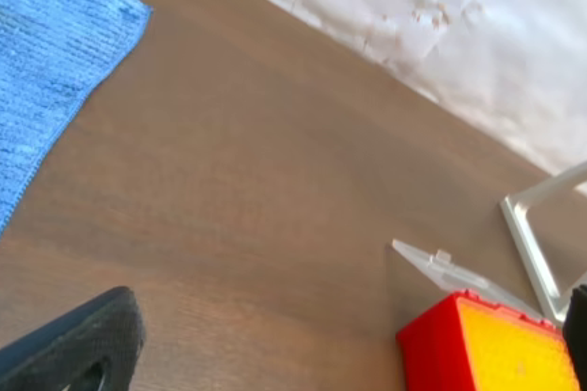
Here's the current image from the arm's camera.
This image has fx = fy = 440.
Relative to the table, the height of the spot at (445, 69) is 4.9 centimeters.
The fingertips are 15.9 centimeters off the table.
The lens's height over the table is 23.2 centimeters.
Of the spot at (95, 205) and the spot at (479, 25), the spot at (479, 25) is higher.
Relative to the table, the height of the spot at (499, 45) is 12.1 centimeters.
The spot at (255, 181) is 0.0 centimeters above the table.
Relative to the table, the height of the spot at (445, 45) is 7.8 centimeters.
